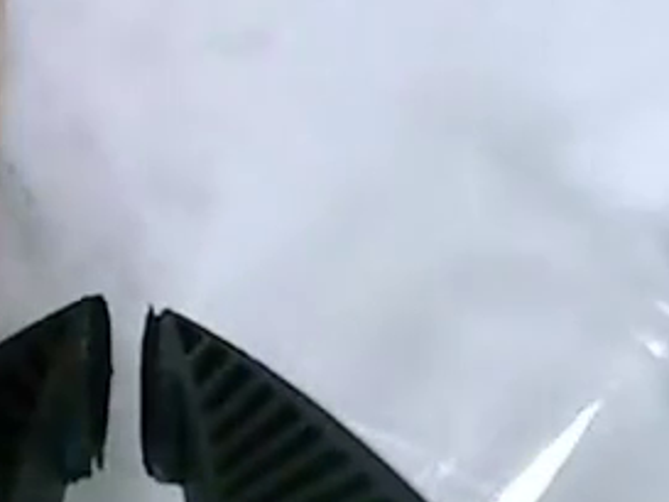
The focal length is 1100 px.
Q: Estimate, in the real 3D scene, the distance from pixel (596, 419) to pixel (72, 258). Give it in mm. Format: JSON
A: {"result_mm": 73}
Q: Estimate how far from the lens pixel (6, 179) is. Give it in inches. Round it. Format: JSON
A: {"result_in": 6}
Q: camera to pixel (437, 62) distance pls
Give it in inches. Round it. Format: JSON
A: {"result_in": 6}
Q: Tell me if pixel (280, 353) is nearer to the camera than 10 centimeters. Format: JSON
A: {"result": false}
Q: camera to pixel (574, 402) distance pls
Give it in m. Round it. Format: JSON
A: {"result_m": 0.15}
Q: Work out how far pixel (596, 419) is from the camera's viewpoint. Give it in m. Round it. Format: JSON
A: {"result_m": 0.15}
